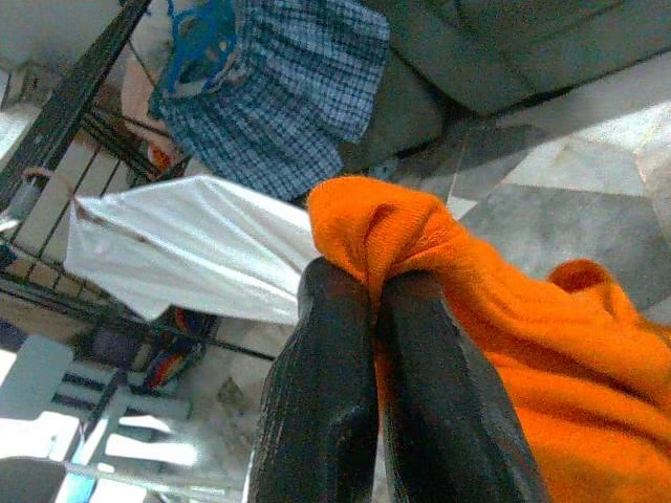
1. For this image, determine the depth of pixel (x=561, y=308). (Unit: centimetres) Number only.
11.5
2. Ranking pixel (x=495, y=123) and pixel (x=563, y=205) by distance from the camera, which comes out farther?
pixel (x=495, y=123)
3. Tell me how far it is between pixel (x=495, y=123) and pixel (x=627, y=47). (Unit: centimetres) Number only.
33.1
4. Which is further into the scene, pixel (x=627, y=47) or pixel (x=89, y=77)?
pixel (x=627, y=47)
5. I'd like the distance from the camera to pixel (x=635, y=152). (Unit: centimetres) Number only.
83.4
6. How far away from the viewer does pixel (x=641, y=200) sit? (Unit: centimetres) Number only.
78.8
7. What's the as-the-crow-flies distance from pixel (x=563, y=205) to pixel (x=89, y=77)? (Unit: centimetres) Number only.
92.6
